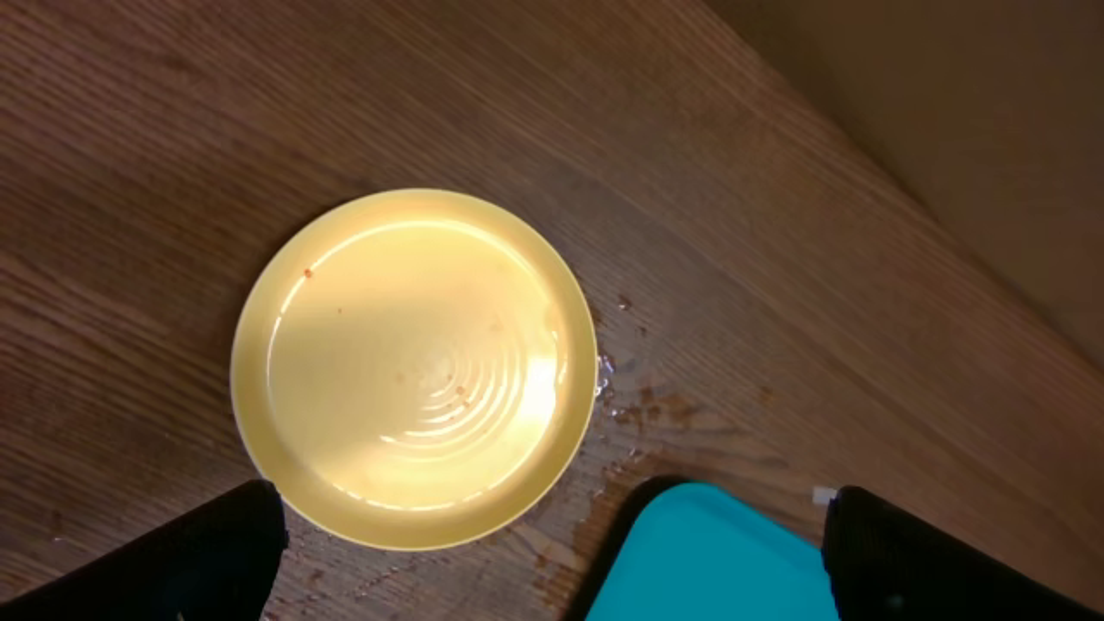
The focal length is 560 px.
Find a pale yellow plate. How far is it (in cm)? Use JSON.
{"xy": [416, 359], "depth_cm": 30.8}
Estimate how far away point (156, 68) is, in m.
0.280
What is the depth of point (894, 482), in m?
0.448
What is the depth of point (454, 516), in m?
0.304
